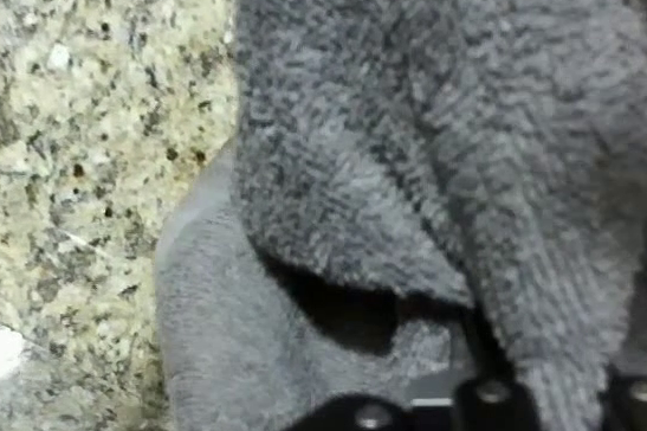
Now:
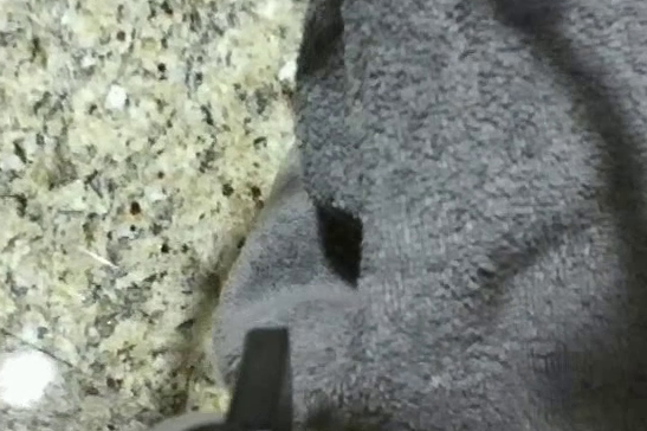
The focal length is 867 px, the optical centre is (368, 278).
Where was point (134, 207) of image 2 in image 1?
[77, 170]
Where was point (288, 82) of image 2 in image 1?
[232, 45]
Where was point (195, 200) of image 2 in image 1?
[139, 164]
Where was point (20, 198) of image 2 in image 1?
out of view
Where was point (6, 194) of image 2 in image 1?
out of view
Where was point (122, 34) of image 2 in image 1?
out of view
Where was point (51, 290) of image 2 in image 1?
out of view
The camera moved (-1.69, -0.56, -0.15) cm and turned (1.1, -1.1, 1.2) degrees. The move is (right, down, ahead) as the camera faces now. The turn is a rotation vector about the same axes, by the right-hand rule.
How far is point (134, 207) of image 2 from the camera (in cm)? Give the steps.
In image 1: (77, 170)
Lens distortion: small
With the camera's turn undone = (77, 170) rotated by (-1.1, 1.1, -1.2) degrees = (94, 193)
Shift in x = 94 - 134 = -40 px
Pixels from centre = 94 - 368 = -274 px
Depth = (focal length × move right - pixels from centre × move ahead) / shift = (867 × (-1.69) - (-274) × (-0.15)) / (-40) = (-1465.23 - 41.1) / (-40) = -1506.33 / (-40) = 37.7 cm
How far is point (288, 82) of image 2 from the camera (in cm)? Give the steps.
In image 1: (232, 45)
Lens distortion: small
With the camera's turn undone = (232, 45) rotated by (-1.1, 1.1, -1.2) degrees = (245, 66)
Shift in x = 245 - 288 = -43 px
Pixels from centre = 245 - 368 = -123 px
Depth = (focal length × move right - pixels from centre × move ahead) / shift = (867 × (-1.69) - (-123) × (-0.15)) / (-43) = (-1465.23 - 18.45) / (-43) = -1483.68 / (-43) = 34.5 cm
